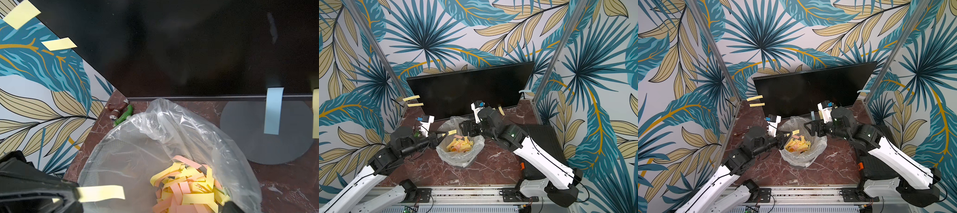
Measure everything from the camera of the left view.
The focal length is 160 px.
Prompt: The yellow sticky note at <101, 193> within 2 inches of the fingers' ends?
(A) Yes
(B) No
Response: B

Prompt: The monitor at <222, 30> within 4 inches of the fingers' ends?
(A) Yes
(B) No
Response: B

